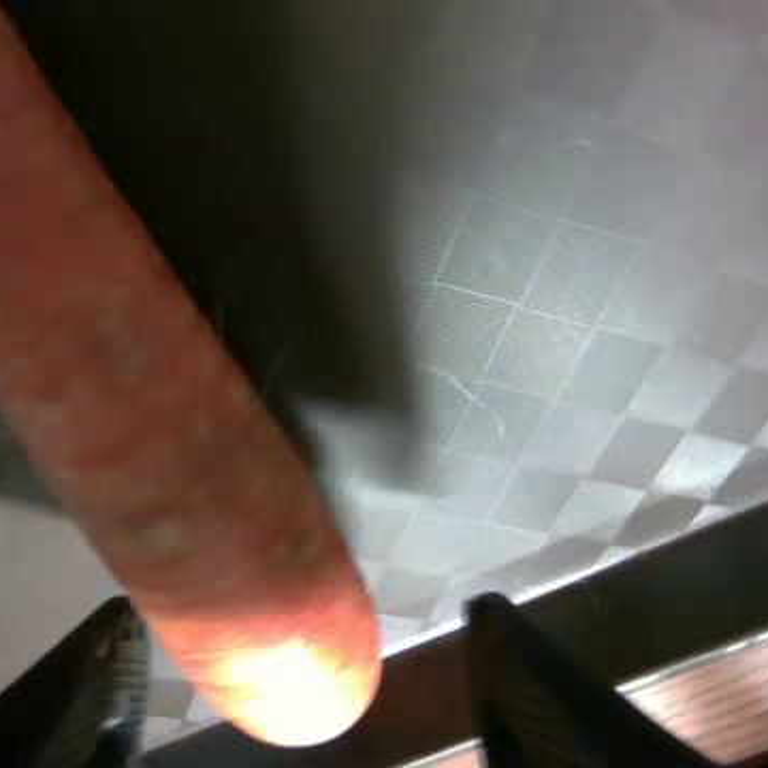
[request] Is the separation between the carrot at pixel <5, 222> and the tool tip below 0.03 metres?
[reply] nope
